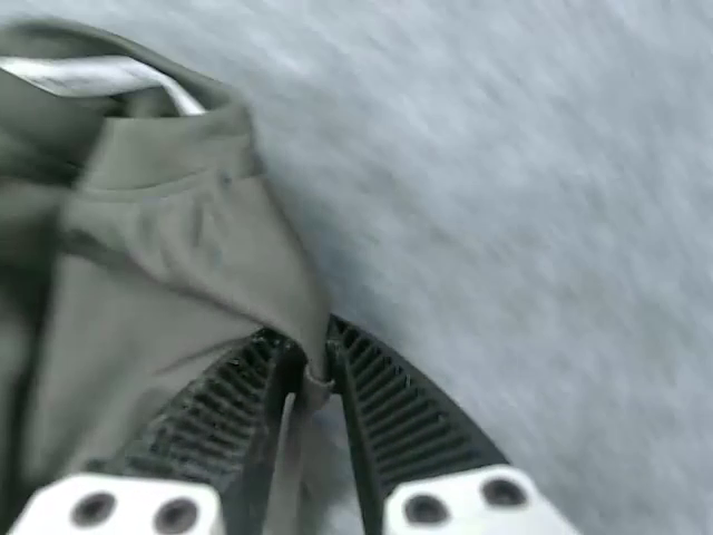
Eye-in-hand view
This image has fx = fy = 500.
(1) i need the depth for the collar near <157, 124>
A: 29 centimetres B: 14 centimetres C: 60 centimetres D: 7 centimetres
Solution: B
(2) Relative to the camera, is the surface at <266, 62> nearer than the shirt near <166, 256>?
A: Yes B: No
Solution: B
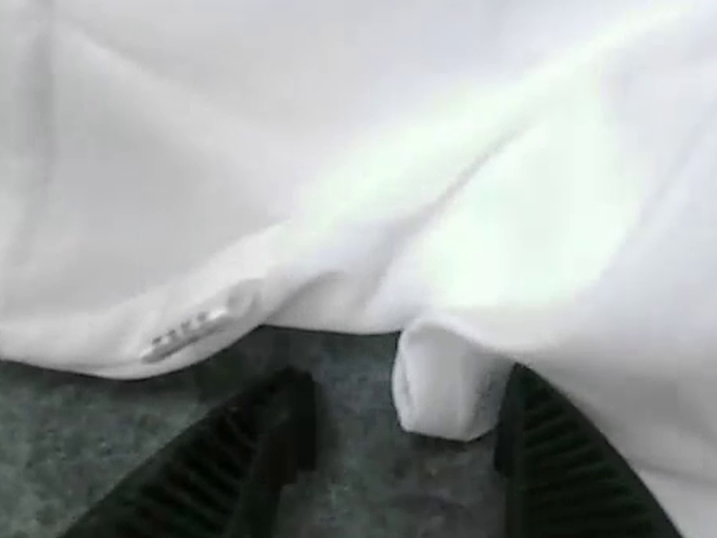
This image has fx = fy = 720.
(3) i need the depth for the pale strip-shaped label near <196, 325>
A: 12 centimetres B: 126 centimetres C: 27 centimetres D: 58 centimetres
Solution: A
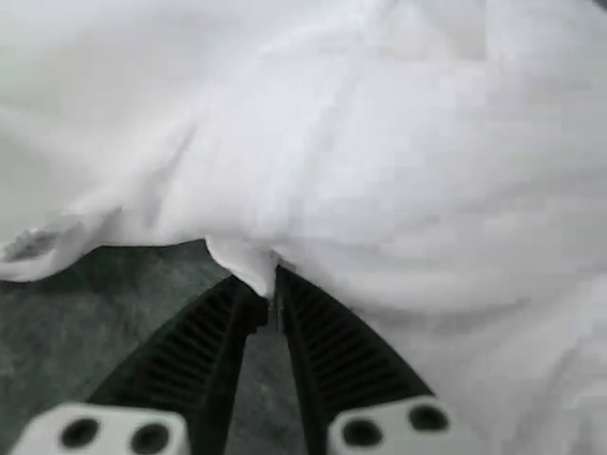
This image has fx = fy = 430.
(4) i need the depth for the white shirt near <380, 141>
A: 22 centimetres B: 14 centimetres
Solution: B
